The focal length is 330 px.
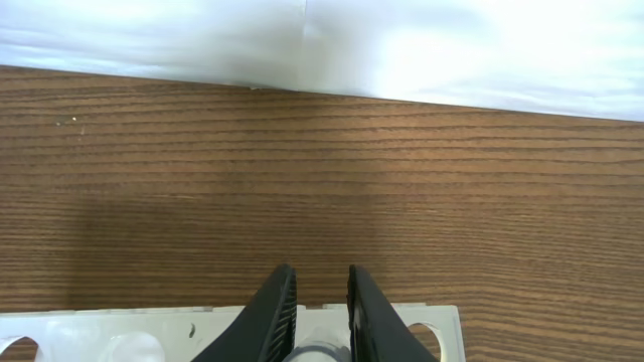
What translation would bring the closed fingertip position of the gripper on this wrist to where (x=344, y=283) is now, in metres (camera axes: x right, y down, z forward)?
(0.014, 0.029, 0.100)

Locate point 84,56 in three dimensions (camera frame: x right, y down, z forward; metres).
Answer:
(-0.159, -0.086, 0.221)

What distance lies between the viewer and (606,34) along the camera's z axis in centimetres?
19.2

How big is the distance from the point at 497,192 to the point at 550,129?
0.079 metres

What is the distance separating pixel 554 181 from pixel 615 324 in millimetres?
98

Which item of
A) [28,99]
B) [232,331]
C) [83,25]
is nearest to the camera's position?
[232,331]

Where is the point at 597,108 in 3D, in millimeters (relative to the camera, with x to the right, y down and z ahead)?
(216, -59, 255)

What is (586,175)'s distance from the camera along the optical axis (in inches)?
9.69

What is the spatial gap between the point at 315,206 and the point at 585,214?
194mm

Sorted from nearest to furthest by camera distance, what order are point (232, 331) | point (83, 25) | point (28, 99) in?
point (232, 331), point (83, 25), point (28, 99)

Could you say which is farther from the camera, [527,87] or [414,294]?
[527,87]

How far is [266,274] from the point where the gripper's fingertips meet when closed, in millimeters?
105

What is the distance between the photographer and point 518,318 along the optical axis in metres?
0.204

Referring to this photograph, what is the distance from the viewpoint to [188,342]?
0.109 meters

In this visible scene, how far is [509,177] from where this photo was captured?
0.238 meters

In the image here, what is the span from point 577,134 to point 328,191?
206 millimetres

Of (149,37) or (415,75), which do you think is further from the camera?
(415,75)

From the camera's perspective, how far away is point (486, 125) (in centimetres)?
25.2

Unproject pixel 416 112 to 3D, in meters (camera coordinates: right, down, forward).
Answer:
(0.073, -0.055, 0.250)

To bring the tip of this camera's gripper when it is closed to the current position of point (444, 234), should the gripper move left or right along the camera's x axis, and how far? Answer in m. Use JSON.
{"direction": "right", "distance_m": 0.082}

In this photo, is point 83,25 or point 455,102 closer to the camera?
point 83,25

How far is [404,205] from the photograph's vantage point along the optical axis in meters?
0.222

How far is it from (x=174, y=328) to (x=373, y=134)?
0.583 ft

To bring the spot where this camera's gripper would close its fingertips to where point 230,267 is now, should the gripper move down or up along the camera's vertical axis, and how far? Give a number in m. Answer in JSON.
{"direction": "down", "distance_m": 0.019}

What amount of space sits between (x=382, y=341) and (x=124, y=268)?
178 mm

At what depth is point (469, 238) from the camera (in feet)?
0.716

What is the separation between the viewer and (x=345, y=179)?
0.224 meters
